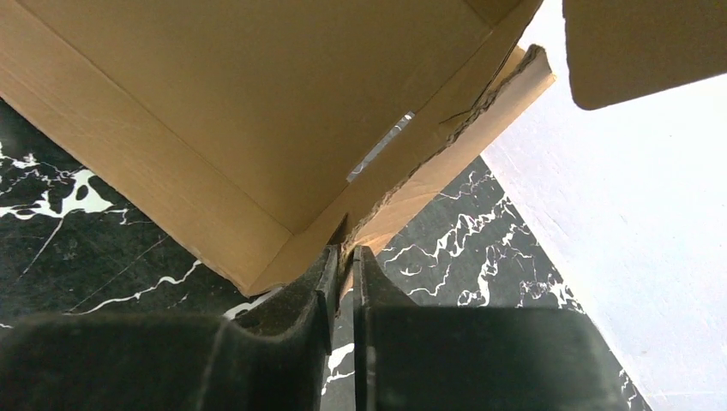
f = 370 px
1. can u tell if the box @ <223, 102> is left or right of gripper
left
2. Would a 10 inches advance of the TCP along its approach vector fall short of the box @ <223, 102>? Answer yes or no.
no
